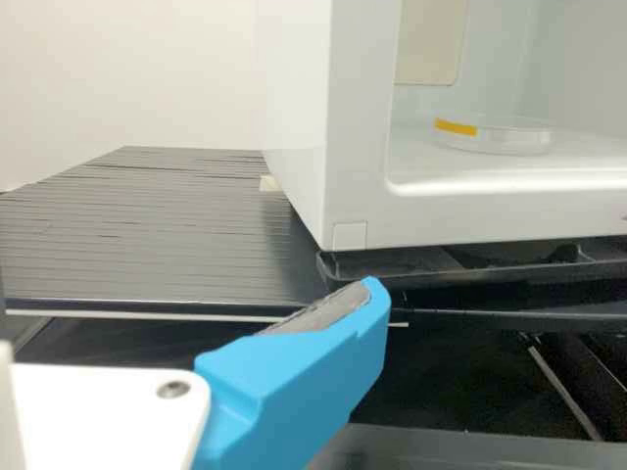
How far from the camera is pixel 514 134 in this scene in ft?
1.04
